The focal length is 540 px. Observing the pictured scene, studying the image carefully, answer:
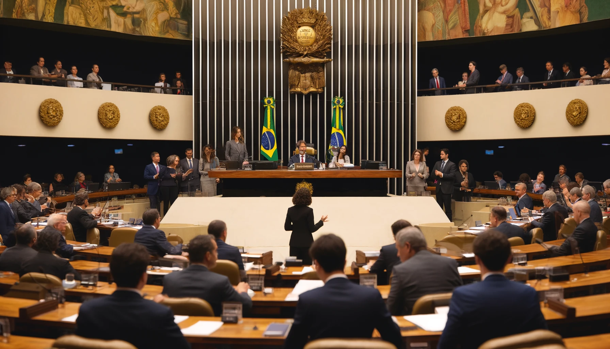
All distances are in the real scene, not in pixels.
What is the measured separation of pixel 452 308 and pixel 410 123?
38.9ft

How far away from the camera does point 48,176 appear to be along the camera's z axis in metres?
15.0

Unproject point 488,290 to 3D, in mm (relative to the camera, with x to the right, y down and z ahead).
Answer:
(856, 543, 2516)

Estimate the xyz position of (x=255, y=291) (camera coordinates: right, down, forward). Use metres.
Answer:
(-0.37, 0.87, 4.00)

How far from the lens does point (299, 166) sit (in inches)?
360

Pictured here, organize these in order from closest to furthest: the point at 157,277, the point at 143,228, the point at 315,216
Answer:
the point at 157,277 → the point at 143,228 → the point at 315,216

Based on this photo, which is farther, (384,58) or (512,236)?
(384,58)

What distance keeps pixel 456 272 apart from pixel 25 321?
263 centimetres

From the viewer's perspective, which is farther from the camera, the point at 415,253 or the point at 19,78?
the point at 19,78

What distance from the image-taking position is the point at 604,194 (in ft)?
34.2

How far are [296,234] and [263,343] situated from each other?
3.45 m

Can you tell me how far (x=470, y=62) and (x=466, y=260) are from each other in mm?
9988

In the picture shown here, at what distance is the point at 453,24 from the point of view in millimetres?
14297

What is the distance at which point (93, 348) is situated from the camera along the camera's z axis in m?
2.09

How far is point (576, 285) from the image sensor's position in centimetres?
396

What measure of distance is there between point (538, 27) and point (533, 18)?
267 millimetres

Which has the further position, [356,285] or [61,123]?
[61,123]

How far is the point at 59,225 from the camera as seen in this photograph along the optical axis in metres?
5.78

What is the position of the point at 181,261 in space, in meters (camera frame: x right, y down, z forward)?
(-1.05, 0.74, 4.59)

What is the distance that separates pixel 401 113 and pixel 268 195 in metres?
5.97

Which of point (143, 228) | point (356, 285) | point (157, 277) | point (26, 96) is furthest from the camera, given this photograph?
point (26, 96)

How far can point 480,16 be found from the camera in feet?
46.1

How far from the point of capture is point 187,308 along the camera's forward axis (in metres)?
3.15
